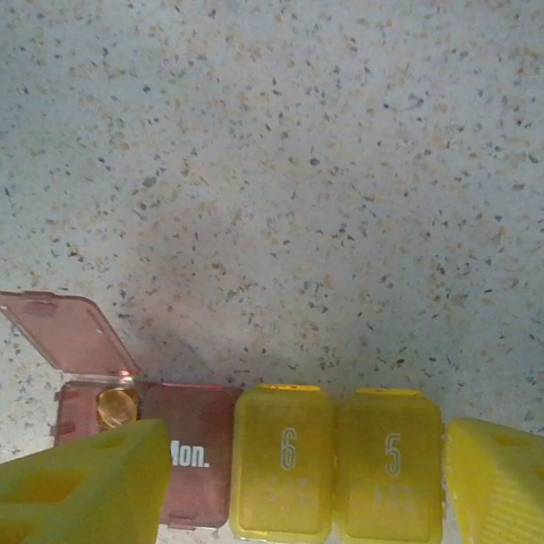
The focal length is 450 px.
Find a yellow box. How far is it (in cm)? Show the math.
Pixel: (283, 453)
Edges: (233, 461), (332, 465)
Span in pixels = sqrt((332 - 233)^2 + (465 - 461)^2) = 99 px
Physical span ≈ 2.8 cm
Distance from the camera = focal length * physical span / span in pixels = 450 * 2.8 / 99 = 12.7 cm
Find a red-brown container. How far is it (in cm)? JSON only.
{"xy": [69, 331], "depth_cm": 11.8}
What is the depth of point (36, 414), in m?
0.158
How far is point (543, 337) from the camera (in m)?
0.145
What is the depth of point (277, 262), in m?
0.158
